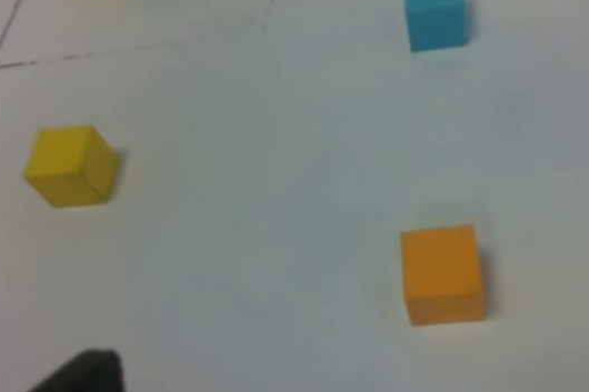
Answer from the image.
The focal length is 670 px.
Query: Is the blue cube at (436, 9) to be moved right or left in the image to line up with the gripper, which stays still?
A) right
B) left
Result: B
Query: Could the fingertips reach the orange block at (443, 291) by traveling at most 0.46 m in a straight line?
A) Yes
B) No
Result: A
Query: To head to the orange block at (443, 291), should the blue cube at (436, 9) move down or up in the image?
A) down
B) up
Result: A
